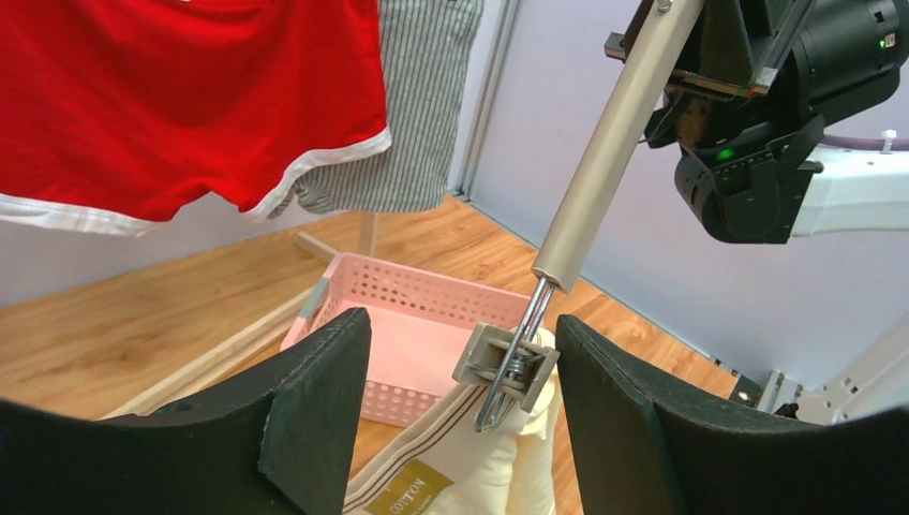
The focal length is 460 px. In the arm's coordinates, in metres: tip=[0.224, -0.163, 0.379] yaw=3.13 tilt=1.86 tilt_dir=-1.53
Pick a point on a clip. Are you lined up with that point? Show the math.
Clip: pixel (506, 363)
Where the gripper would land if lowered straight down: below the picture
Offset right in the picture ≈ 0.016 m
Offset up in the picture ≈ -0.010 m (measured parallel to the ground, though from here the point appears above the landing spot)
Picture right, in the arm's axes = (cos(yaw), sin(yaw)) = (cos(3.13), sin(3.13)) = (-1.000, 0.012)
Picture up, in the arm's axes = (-sin(yaw), cos(yaw)) = (-0.012, -1.000)
Move = offset right * picture right + offset up * picture up = 0.016 * (-1.000, 0.012) + (-0.010) * (-0.012, -1.000) = (-0.016, 0.010) m
Goal = tip + move = (0.224, -0.163) + (-0.016, 0.010) = (0.208, -0.153) m
Distance to move = sqrt((-0.016)^2 + 0.010^2) = 0.019 m
Lined up (within 0.02 m)? 0.019 < 0.02, so yes
